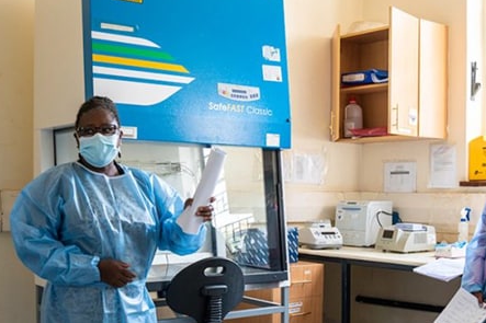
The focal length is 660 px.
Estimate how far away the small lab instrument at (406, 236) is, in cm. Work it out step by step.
Opposite edges: (377, 238), (436, 238)
Real span ≈ 34.7 cm
Apparent span = 436 - 377 = 59 px
Depth = focal length × real span / apparent span = 660 × 34.7 / 59 = 388.2 cm
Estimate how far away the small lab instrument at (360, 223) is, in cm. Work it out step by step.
Opposite edges: (334, 222), (392, 222)
Real span ≈ 37.4 cm
Apparent span = 392 - 334 = 58 px
Depth = focal length × real span / apparent span = 660 × 37.4 / 58 = 425.6 cm
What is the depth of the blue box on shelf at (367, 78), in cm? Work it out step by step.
Opposite edges: (340, 79), (388, 75)
Real span ≈ 30.6 cm
Apparent span = √((388 - 340)² + (79 - 75)²) = 48 px
Depth = focal length × real span / apparent span = 660 × 30.6 / 48 = 420.8 cm
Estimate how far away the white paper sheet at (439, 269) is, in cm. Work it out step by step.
Opposite edges: (413, 270), (463, 269)
Real span ≈ 24.6 cm
Apparent span = √((463 - 413)² + (270 - 269)²) = 50 px
Depth = focal length × real span / apparent span = 660 × 24.6 / 50 = 324.7 cm
